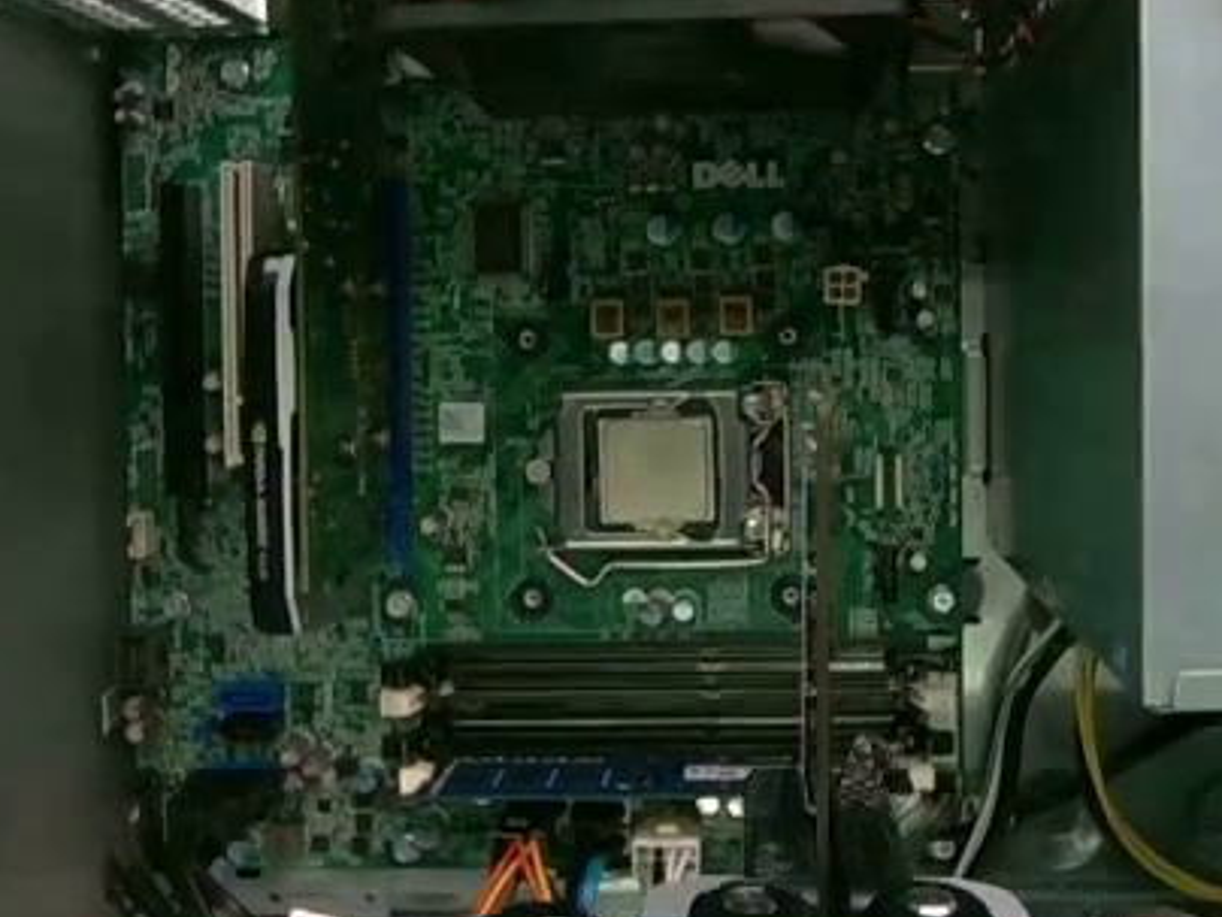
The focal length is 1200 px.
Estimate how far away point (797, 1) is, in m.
0.200
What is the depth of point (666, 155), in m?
0.343
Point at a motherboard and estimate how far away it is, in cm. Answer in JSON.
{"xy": [518, 410], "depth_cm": 34.6}
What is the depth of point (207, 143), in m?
0.346
